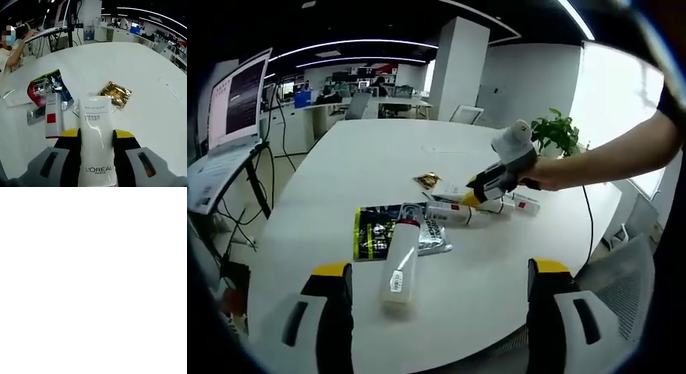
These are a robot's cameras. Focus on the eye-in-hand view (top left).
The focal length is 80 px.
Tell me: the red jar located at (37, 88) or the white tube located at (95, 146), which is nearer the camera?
The white tube.
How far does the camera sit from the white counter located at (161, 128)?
124 mm.
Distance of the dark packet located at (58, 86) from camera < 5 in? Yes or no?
No.
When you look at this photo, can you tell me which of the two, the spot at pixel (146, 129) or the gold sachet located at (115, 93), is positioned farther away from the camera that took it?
The gold sachet located at (115, 93).
